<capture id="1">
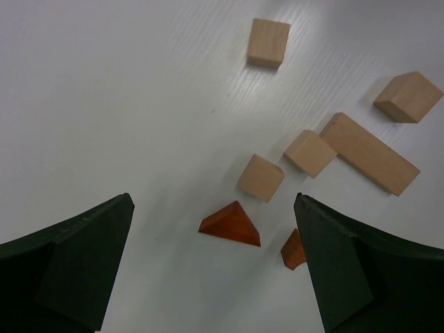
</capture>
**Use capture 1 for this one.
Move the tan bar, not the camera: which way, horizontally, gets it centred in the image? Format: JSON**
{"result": "left"}

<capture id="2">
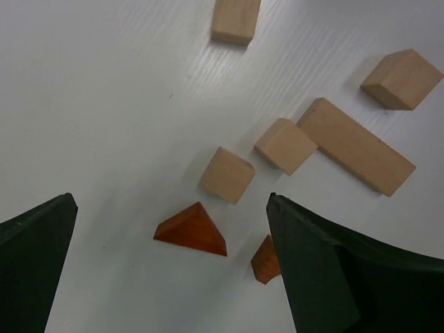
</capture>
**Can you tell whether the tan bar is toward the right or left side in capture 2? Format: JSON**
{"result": "right"}

